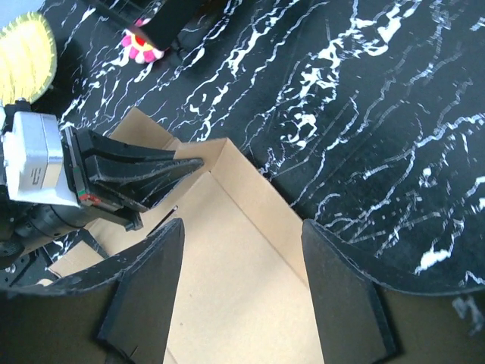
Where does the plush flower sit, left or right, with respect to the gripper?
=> Left
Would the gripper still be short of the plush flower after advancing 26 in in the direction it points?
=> No
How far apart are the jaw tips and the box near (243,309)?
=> Roughly 8.4 in
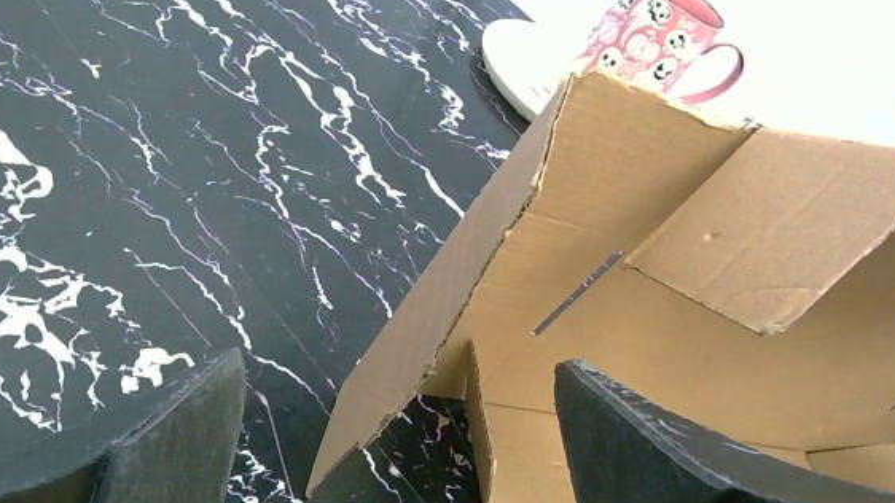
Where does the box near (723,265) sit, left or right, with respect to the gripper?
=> Right
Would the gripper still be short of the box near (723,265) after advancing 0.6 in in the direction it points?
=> Yes
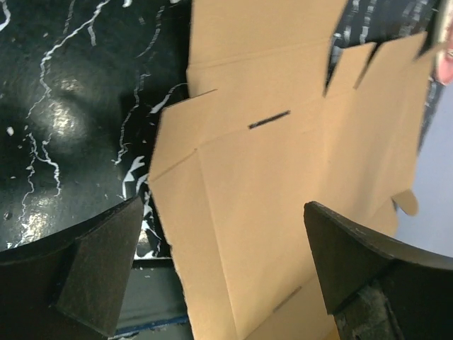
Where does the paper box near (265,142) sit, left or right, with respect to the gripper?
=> Right
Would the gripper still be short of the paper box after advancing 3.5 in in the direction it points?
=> Yes
